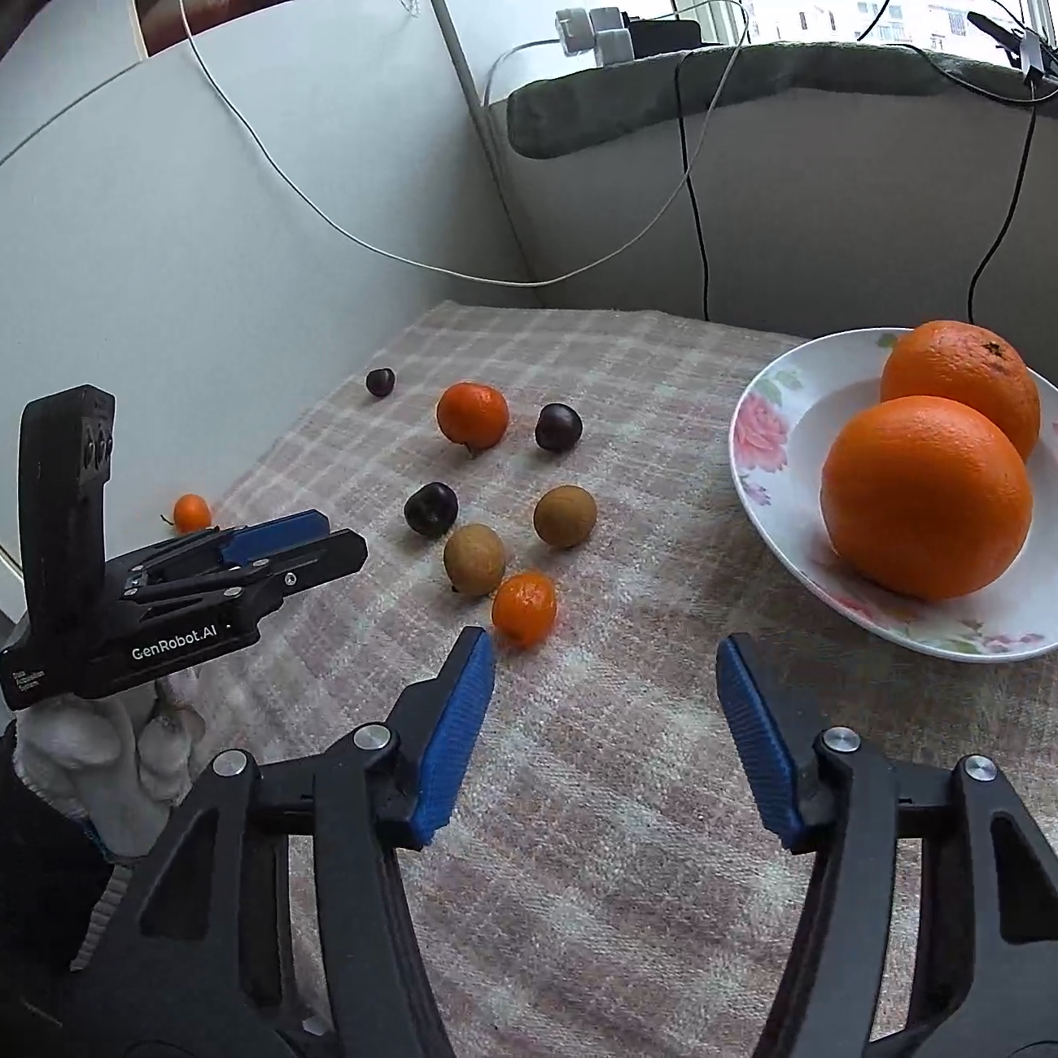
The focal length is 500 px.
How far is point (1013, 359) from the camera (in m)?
0.143
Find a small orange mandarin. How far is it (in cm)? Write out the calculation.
Pixel: (524, 607)
Opposite edges: (524, 570), (524, 649)
Size in the image = 649 - 570 = 79 px
Real size ≈ 3.0 cm
Distance from the camera = focal length * real size / size in the image = 500 * 3.0 / 79 = 19.0 cm
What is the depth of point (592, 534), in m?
0.218
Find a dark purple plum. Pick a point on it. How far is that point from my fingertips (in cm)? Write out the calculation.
Where the fingertips would meet: pixel (604, 652), depth ≈ 12.9 cm
Dark purple plum: pixel (430, 509), depth ≈ 23.3 cm
Ahead = object depth - fingertip depth = 23.3 - 12.9 = 10.4 cm
Right of the fingertips ≈ -8.3 cm
Down from the fingertips ≈ -3.9 cm
Total distance = sqrt(ahead^2 + right^2 + down^2) = sqrt(10.4^2 + (-8.3)^2 + (-3.9)^2) = 13.9 cm
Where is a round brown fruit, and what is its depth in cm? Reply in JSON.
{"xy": [475, 560], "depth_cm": 19.7}
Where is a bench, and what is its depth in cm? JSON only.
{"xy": [638, 774], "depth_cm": 14.3}
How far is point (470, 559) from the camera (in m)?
0.197
